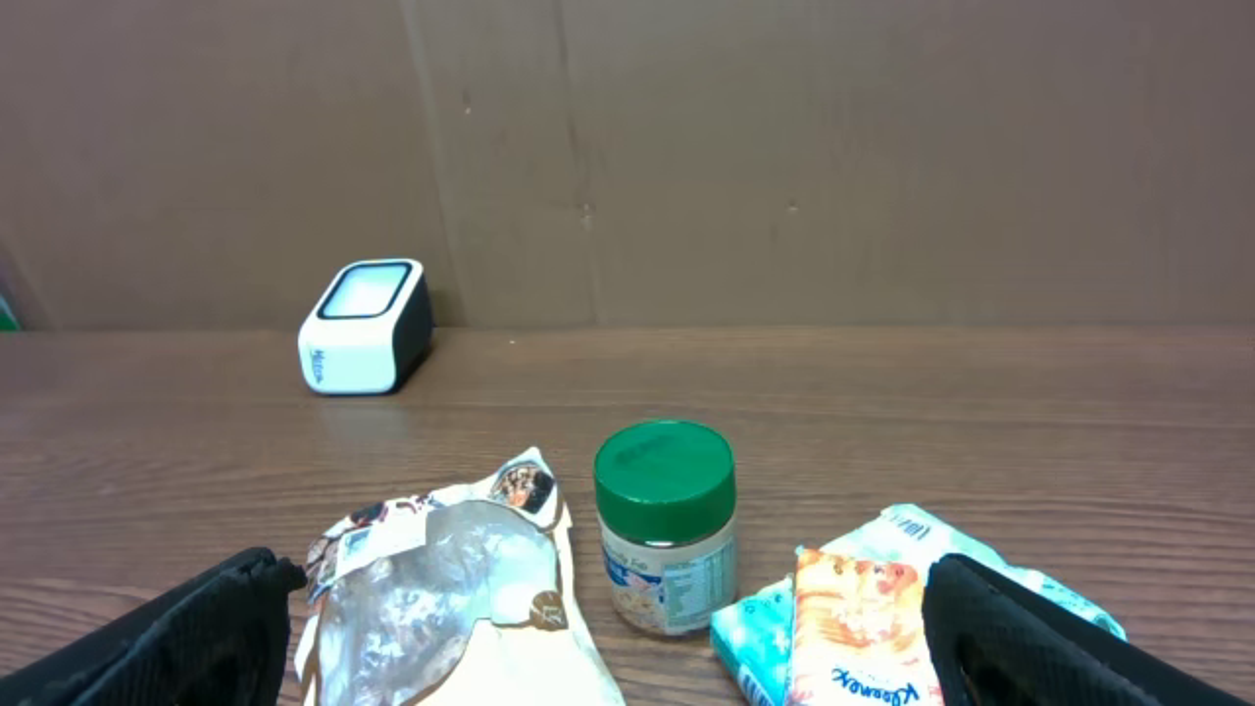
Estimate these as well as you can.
### If you measured from the camera, would the green-lidded jar or the white barcode scanner be closer?
the green-lidded jar

### What's the z-distance of the pale pouch at 446,620 from the camera? Round it.
11 inches

### How wide is the white barcode scanner from the gripper's point of view? Round it.
5 inches

### Quick check: the green-lidded jar wider than 1 inch? True or false?
true

